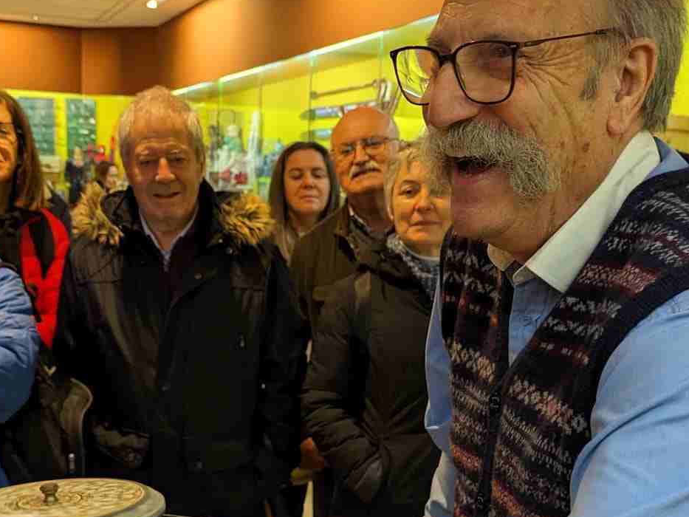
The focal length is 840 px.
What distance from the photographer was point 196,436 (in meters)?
1.97

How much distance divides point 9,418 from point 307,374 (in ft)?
2.43

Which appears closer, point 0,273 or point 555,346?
point 555,346

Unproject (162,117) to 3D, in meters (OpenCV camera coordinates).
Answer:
(-0.44, -0.34, 2.05)

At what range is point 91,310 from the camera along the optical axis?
202cm

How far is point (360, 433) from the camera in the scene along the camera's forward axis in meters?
2.04

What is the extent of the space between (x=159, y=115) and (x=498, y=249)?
120 cm

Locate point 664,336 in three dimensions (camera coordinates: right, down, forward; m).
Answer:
(0.28, 0.07, 0.74)

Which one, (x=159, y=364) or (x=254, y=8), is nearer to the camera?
(x=159, y=364)

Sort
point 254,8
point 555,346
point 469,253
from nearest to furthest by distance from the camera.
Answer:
1. point 555,346
2. point 469,253
3. point 254,8

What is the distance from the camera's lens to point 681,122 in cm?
286

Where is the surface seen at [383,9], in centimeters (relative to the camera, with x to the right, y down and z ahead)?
(23, -145, 508)

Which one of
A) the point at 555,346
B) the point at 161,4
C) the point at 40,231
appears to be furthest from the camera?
the point at 161,4

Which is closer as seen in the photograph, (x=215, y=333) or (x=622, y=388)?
(x=622, y=388)

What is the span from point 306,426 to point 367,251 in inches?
18.5

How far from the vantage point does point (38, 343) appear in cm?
192

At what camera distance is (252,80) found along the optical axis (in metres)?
6.87

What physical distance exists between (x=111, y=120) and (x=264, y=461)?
8.36 meters

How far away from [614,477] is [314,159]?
9.16 feet

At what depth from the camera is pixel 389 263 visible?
2100 millimetres

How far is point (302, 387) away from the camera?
220cm

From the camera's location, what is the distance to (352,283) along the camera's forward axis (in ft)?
7.12

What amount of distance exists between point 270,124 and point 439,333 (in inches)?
210
